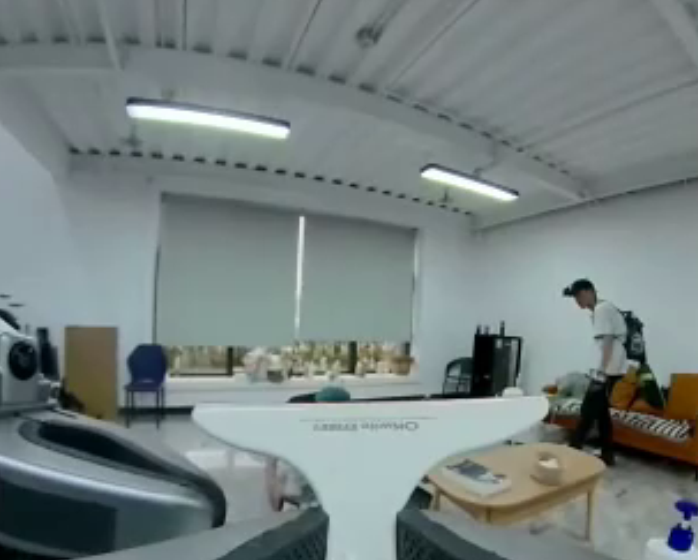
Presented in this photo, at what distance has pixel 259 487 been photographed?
6.592 feet

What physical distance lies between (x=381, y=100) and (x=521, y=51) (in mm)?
1084

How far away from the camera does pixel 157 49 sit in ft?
6.778

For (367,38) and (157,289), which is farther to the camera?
(157,289)

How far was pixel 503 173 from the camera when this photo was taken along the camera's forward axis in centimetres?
376.7

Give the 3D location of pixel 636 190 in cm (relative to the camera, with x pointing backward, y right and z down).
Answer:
(-320.2, 314.1, -111.7)

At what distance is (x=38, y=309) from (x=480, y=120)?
4.843 metres

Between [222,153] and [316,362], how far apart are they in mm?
2811

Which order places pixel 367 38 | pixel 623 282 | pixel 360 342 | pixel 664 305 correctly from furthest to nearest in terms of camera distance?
pixel 360 342 > pixel 623 282 > pixel 664 305 > pixel 367 38

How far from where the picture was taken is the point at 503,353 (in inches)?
159.34

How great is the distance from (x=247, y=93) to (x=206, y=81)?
0.293 m

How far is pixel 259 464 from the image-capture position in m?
2.363

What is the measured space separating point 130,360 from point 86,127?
243.2 cm

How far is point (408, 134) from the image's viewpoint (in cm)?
316.3

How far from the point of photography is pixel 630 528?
52.37 inches

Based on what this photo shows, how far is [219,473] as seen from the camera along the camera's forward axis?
7.102 feet

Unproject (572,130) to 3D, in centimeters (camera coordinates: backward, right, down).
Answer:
(-270.3, 192.6, -138.2)

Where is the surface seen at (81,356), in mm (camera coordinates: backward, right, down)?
(-3127, -2856, 704)

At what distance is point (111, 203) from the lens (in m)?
3.642

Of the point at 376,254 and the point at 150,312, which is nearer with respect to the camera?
the point at 150,312

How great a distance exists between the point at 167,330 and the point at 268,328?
1.220 m

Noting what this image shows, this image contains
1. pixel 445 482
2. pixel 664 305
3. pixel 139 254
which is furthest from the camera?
pixel 139 254

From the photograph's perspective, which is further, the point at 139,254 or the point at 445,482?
the point at 139,254
